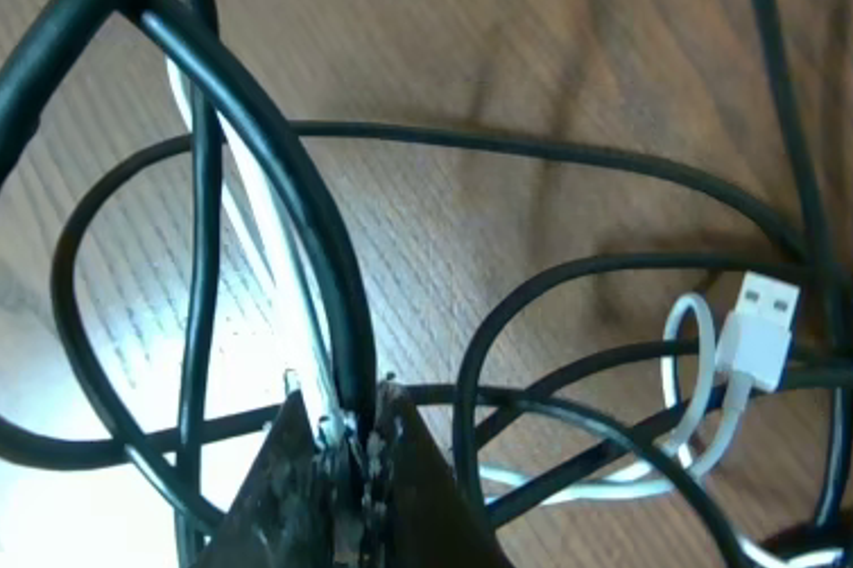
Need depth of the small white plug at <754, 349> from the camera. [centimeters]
Approx. 15.9 centimeters
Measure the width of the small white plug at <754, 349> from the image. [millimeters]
Approx. 15 millimeters
